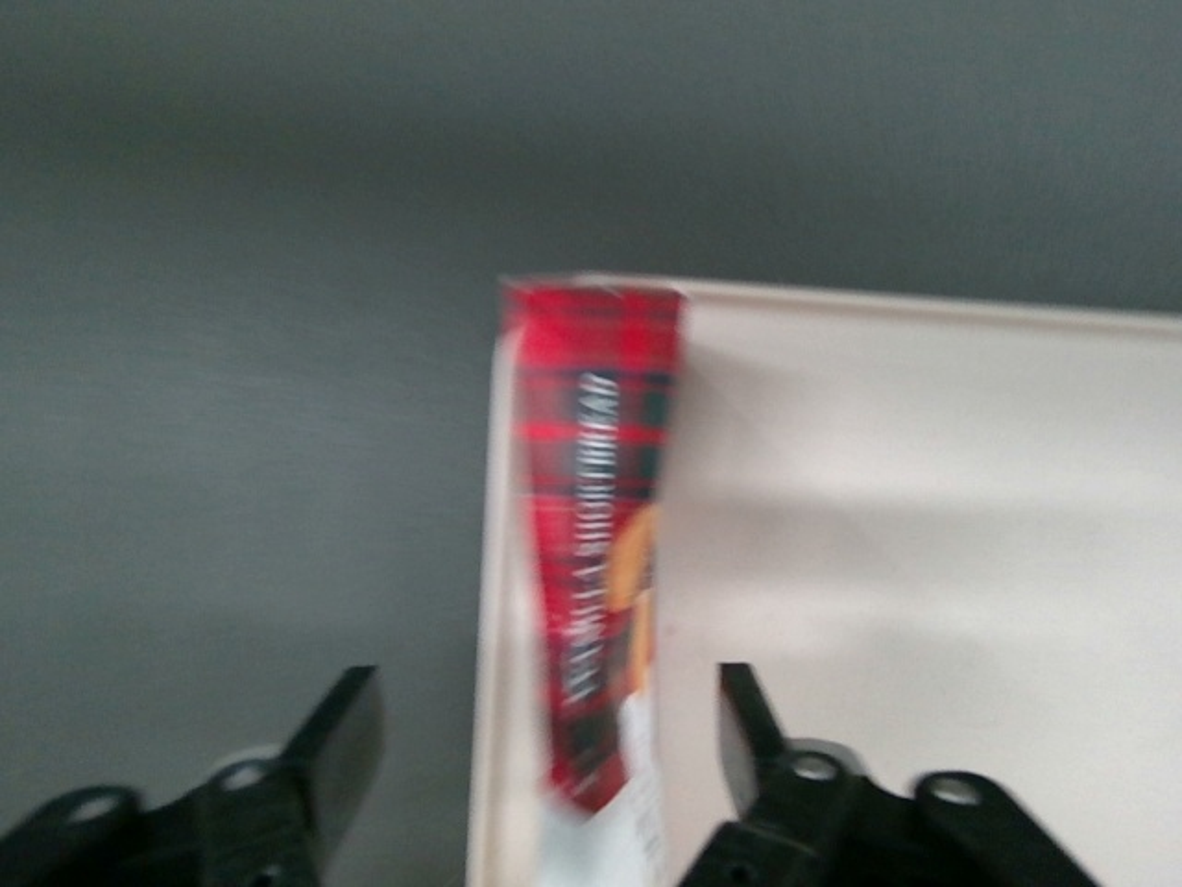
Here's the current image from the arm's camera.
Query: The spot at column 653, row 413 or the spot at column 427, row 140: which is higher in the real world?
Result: the spot at column 653, row 413
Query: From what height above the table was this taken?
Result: 28 cm
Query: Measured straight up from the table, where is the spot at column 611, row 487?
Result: 9 cm
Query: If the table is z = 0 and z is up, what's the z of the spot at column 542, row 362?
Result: 9 cm
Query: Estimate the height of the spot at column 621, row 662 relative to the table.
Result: 8 cm
